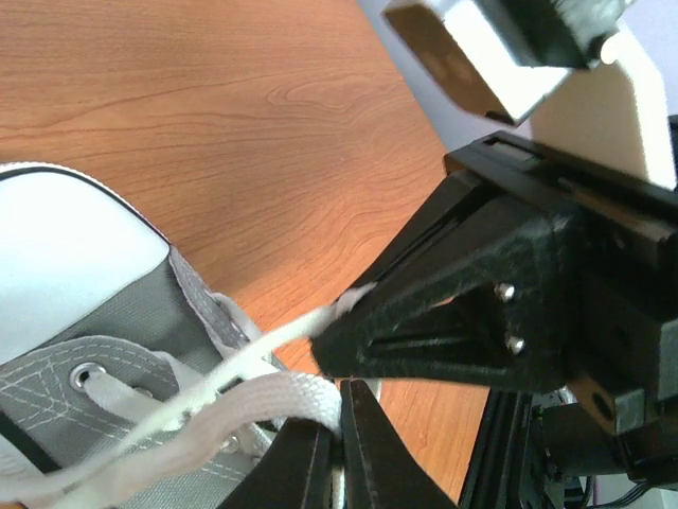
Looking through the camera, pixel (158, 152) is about 22.3 cm away.
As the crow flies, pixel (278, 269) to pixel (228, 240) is 3.6 cm.
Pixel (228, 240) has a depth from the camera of 23.4 cm.
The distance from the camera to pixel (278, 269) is 25.3 cm.
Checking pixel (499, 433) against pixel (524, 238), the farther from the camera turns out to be pixel (499, 433).
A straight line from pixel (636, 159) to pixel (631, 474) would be 33.1 cm long.
